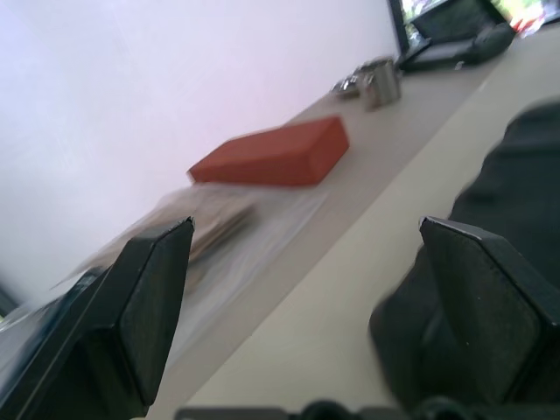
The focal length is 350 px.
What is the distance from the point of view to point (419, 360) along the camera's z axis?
0.15 meters

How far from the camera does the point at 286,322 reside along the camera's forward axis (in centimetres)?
24.3

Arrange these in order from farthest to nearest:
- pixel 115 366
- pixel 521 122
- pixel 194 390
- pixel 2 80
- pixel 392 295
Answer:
pixel 2 80 → pixel 521 122 → pixel 194 390 → pixel 392 295 → pixel 115 366

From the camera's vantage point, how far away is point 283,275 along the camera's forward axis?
0.29m

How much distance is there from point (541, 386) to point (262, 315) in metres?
0.21

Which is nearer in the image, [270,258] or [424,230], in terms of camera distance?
[424,230]

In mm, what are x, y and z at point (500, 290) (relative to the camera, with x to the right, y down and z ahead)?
(44, 16, 69)

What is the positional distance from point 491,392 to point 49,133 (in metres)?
0.83

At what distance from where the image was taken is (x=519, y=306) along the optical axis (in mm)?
63

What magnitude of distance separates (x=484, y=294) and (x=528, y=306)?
0.043ft

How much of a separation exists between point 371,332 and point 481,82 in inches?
18.65

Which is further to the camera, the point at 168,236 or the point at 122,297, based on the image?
the point at 168,236

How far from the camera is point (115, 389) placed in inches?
2.47

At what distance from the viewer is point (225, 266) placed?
32.9cm

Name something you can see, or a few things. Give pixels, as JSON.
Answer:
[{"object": "case", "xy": [515, 176]}]

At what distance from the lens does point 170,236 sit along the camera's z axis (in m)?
0.09

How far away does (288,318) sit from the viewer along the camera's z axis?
246 millimetres

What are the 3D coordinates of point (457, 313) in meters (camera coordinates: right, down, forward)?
(0.044, 0.026, 0.086)
